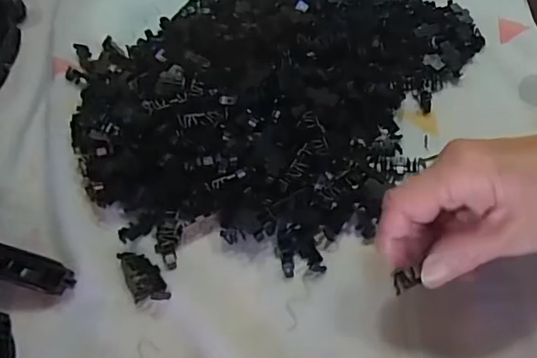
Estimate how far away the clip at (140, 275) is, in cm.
31.7
